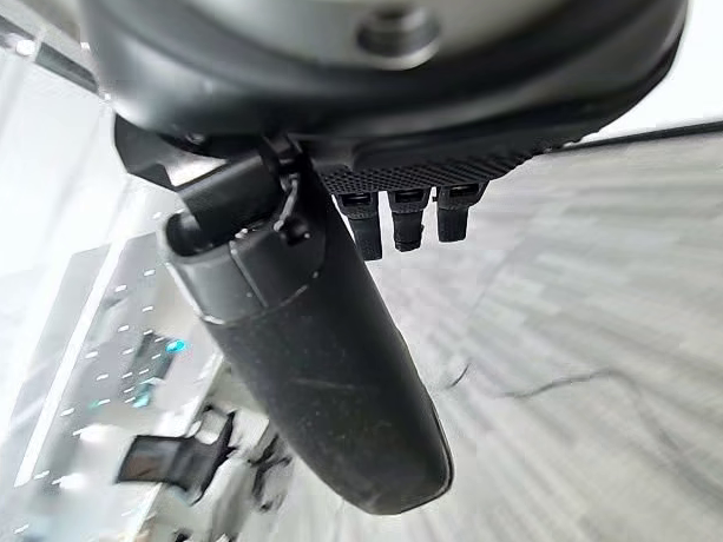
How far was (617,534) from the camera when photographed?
615 millimetres

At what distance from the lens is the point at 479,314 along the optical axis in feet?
4.170

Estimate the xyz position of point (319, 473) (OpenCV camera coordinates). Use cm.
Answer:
(-1.0, 4.6, 7.9)

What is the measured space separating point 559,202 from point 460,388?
2.277 feet

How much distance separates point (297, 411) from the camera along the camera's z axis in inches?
2.76

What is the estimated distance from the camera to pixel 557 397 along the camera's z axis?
33.20 inches

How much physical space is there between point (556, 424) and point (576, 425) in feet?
0.160

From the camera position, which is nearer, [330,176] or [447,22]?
[447,22]

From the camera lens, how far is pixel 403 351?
0.256 ft

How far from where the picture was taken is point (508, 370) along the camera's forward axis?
3.320 feet

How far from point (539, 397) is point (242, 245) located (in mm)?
1002

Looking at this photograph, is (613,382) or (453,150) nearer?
(453,150)

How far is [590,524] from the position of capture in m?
0.658

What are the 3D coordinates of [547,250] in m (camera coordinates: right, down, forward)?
(0.583, -0.064, 1.123)

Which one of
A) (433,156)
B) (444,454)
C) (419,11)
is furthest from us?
(444,454)

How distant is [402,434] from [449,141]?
0.196 ft

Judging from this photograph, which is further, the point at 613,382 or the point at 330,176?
the point at 613,382

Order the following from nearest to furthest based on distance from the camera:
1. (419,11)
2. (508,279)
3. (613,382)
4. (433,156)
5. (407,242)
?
(419,11) → (433,156) → (407,242) → (613,382) → (508,279)

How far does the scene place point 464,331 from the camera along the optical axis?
1298mm

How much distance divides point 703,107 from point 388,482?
1081 millimetres

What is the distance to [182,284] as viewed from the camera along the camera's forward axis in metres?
0.060

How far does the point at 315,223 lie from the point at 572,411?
933 millimetres

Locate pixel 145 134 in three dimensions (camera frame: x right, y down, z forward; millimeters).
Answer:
(-34, -21, 57)
